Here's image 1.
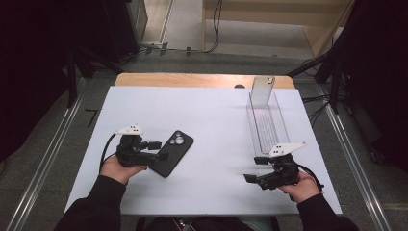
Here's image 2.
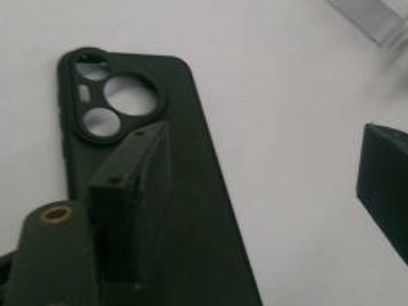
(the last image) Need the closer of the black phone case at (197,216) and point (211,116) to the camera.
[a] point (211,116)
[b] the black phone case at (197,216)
b
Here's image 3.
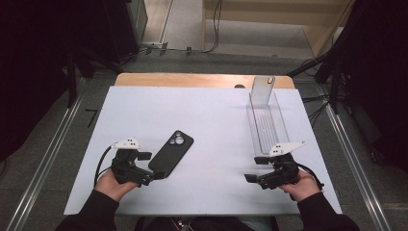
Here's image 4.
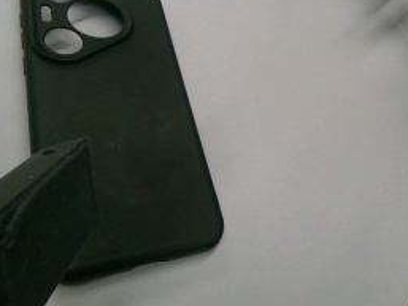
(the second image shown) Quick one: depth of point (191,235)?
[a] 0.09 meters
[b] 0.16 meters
b
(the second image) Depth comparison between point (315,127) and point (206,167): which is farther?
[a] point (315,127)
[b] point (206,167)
a
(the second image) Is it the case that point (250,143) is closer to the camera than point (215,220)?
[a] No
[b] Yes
a
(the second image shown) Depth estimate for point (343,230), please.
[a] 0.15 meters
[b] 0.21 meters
b
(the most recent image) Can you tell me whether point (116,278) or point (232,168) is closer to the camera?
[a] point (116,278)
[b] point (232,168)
a
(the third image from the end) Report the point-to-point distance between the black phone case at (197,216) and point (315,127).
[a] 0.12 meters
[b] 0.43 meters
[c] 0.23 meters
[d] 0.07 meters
a
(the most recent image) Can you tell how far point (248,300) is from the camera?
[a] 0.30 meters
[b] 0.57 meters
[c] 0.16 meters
c
